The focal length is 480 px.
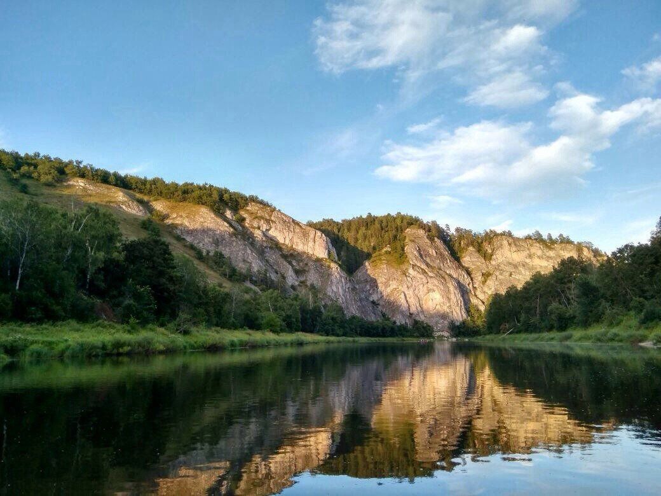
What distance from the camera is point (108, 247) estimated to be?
56.8 meters

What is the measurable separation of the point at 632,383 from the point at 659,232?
204 feet

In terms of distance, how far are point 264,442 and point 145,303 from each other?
50.2m

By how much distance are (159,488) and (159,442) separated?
3.49 m

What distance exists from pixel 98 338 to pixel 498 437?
121 feet

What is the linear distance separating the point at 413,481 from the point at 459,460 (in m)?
1.83

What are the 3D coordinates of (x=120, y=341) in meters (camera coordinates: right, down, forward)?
(-18.44, 8.23, 42.16)

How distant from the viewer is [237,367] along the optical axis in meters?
34.1

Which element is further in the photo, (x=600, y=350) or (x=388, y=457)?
(x=600, y=350)

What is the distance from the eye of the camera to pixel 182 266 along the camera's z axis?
73125mm

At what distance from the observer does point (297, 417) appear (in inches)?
602

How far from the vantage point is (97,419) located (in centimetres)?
1408

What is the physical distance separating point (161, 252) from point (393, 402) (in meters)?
53.4

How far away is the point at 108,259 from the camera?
5734 centimetres

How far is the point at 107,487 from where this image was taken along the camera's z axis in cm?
830

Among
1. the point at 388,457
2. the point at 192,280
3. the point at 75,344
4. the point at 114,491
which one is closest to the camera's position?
the point at 114,491

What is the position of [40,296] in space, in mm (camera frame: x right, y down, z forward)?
(-25056, 4144, 41469)

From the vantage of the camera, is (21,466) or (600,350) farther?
(600,350)

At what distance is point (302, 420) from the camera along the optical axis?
14.8 m

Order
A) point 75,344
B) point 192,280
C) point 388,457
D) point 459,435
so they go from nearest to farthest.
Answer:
point 388,457 → point 459,435 → point 75,344 → point 192,280

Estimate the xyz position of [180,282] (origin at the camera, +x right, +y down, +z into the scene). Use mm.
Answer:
(-21031, 4847, 67188)

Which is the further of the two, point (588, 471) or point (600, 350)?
point (600, 350)

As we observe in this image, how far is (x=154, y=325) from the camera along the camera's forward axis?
5584 cm
